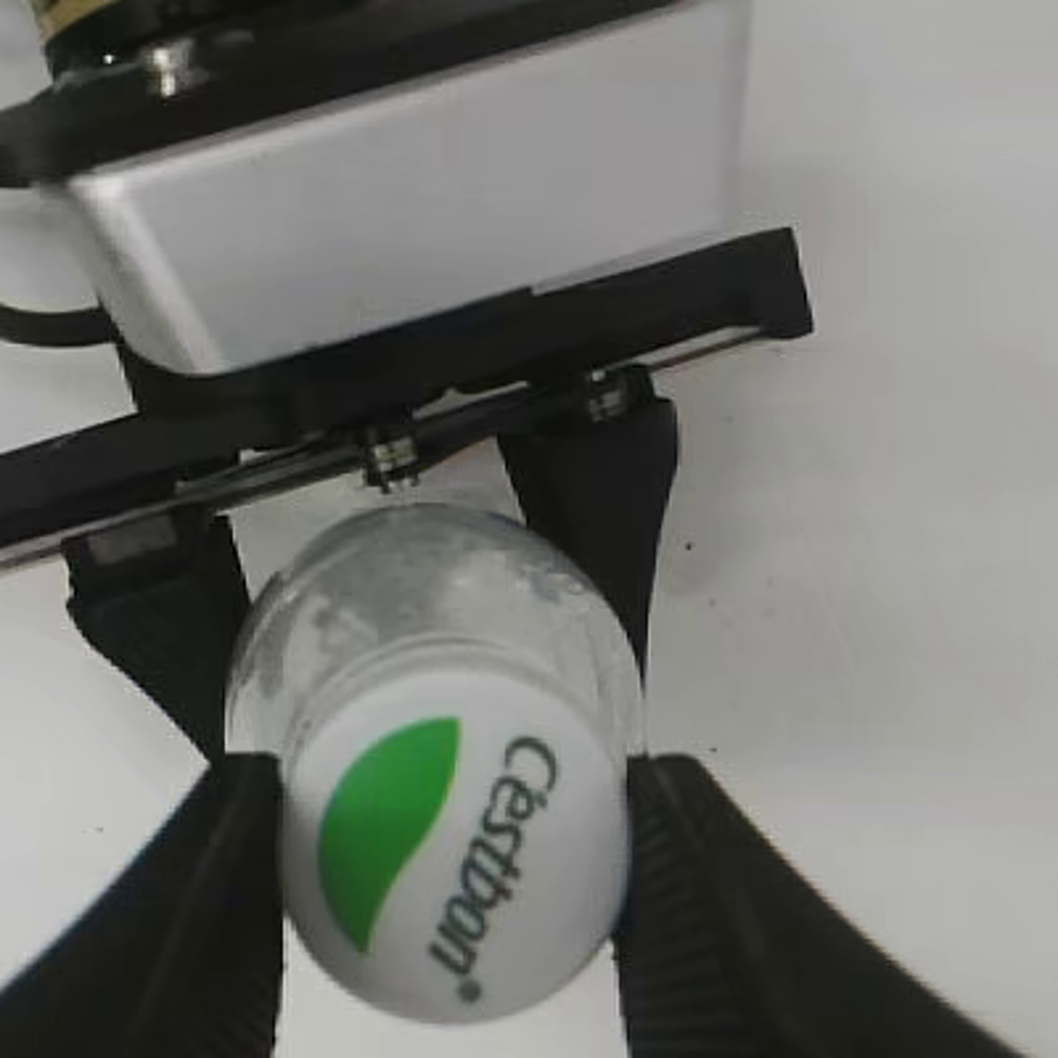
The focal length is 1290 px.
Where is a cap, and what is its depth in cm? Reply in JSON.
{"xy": [450, 860], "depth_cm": 11.3}
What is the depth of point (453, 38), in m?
0.127
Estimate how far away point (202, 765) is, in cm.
28.6
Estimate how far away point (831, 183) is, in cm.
28.2
